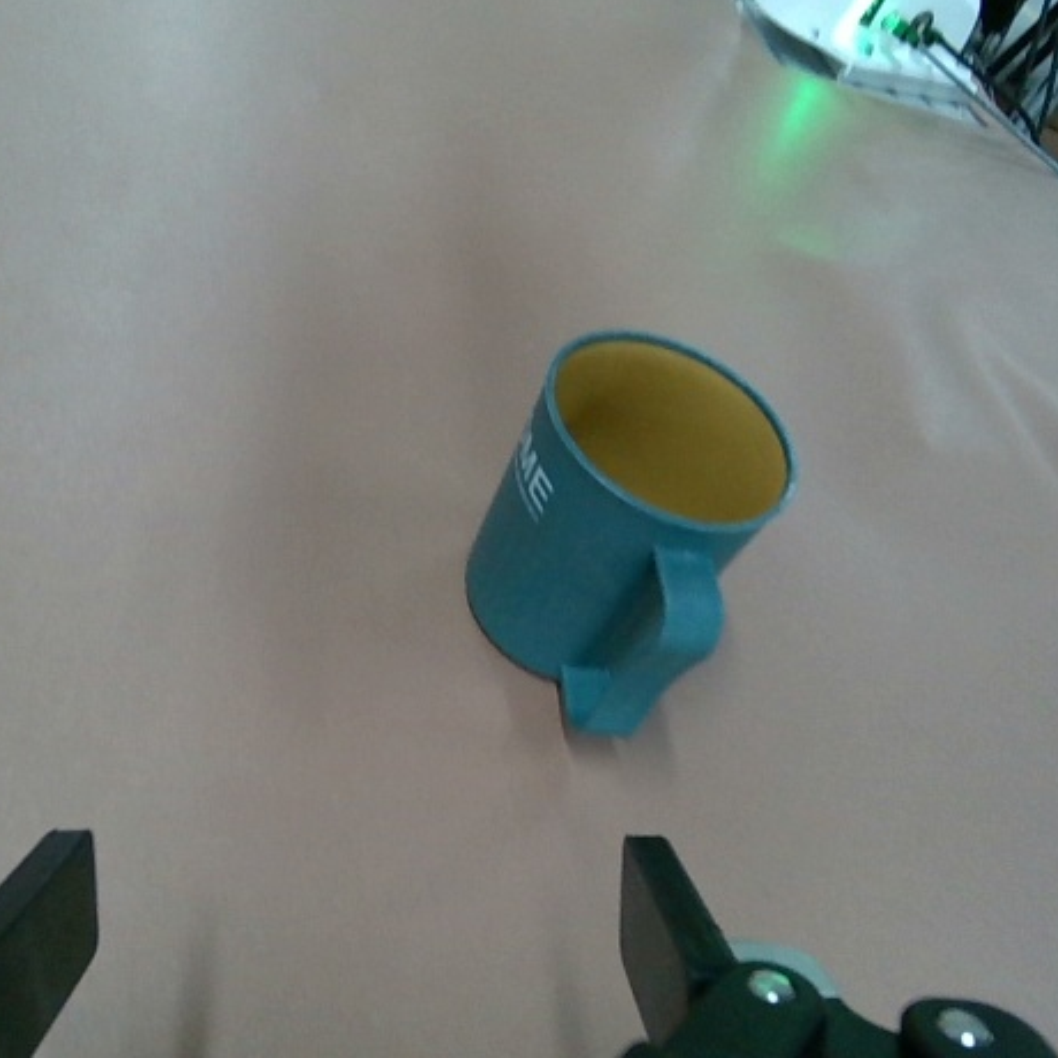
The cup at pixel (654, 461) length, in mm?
117 millimeters.
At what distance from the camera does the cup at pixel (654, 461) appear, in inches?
12.0 inches.
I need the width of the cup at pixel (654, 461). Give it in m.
0.071 meters.
